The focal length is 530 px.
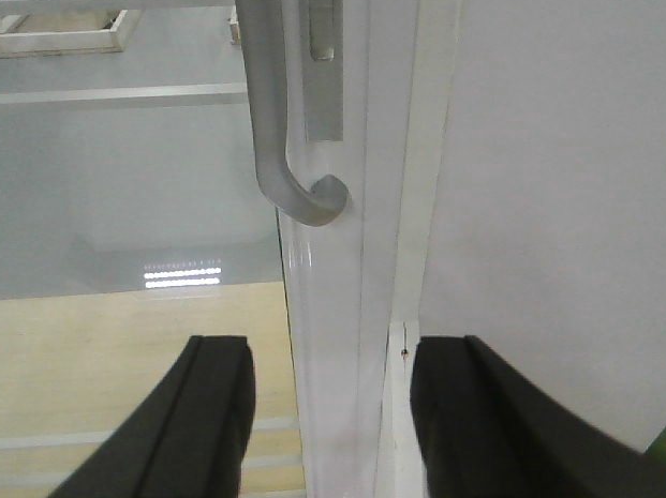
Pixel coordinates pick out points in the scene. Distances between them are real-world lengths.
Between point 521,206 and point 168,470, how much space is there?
0.45 meters

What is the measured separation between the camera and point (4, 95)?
37.2 centimetres

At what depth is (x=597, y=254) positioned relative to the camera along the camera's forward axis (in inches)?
20.68

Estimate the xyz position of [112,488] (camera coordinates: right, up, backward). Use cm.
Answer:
(-3.0, -3.3, -7.4)

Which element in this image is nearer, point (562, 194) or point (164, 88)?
point (164, 88)

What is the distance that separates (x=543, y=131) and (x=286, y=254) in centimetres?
24.0

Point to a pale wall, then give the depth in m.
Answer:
(550, 186), 0.462 m

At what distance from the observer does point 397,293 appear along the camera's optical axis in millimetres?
538

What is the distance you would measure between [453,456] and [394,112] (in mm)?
337

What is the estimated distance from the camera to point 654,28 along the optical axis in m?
0.37

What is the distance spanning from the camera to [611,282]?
554 millimetres

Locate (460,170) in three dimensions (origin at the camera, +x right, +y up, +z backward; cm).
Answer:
(10.6, 6.5, -43.9)

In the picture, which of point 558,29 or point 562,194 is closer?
point 558,29

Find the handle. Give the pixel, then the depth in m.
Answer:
[276, 133], 0.341 m

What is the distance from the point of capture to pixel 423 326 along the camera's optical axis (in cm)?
57.8

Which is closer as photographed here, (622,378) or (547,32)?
(547,32)

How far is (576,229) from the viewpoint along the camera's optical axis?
50.1 centimetres

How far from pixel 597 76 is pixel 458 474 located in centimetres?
39.5

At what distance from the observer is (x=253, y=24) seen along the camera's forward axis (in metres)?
0.30
